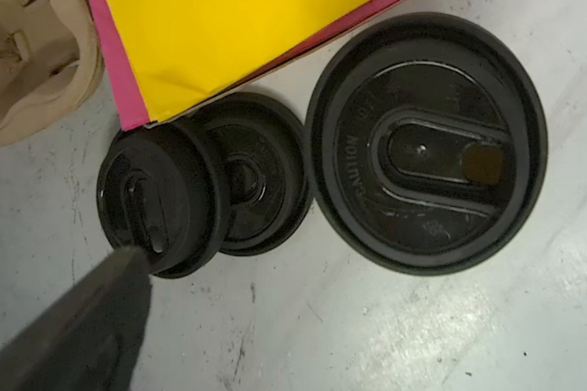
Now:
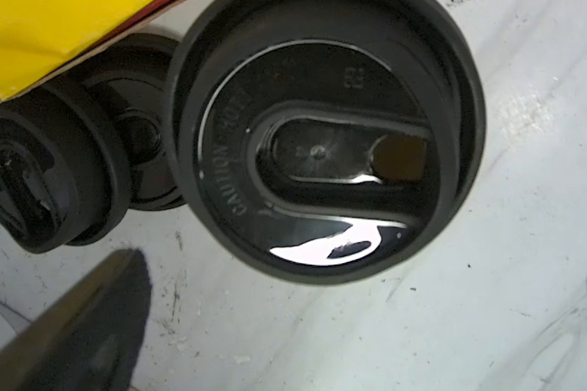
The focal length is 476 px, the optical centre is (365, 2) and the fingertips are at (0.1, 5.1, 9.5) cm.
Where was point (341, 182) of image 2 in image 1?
[438, 178]
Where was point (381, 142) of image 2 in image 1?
[469, 148]
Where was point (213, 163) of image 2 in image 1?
[346, 150]
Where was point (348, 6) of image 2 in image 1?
[449, 42]
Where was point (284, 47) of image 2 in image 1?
[403, 67]
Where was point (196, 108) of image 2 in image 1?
[337, 108]
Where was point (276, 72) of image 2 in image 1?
[396, 84]
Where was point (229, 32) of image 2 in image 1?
[362, 59]
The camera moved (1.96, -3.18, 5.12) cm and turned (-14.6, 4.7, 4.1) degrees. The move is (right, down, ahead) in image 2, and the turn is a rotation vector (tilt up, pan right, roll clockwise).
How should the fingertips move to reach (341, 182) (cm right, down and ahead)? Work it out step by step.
Match in image 1: (438, 178)
Lens distortion: small
With the camera's turn undone = (438, 178) rotated by (14.6, -4.7, -4.1) degrees = (403, 45)
Shift in y = 45 - 182 = -137 px
Pixels from centre = 45 - 2 = 43 px
Depth = (focal length · move down - pixels from centre · move ahead) / shift = (476 · (-3.18) - 43 · 5.12) / (-137) = (-1513.68 - 220.16) / (-137) = -1733.84 / (-137) = 12.7 cm
Right of the camera ≈ -0.6 cm
Down from the camera ≈ 4.5 cm
From the fingertips = (right, down, depth) - fingertips = (-0.6, 4.5, 12.7) - (0.1, 5.1, 9.5) = (-0.7, -0.6, 3.2) cm
Between the fingers? no
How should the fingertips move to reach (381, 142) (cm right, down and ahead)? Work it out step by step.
Match in image 1: (469, 148)
Lens distortion: small
With the camera's turn undone = (469, 148) rotated by (14.6, -4.7, -4.1) degrees = (431, 15)
Shift in y = 15 - 142 = -127 px
Pixels from centre = 15 - 2 = 13 px
Depth = (focal length · move down - pixels from centre · move ahead) / shift = (476 · (-3.18) - 13 · 5.12) / (-127) = (-1513.68 - 66.56) / (-127) = -1580.24 / (-127) = 12.4 cm
Right of the camera ≈ 0.4 cm
Down from the camera ≈ 3.4 cm
From the fingertips = (right, down, depth) - fingertips = (0.4, 3.4, 12.4) - (0.1, 5.1, 9.5) = (0.3, -1.7, 2.9) cm
Between the fingers? no
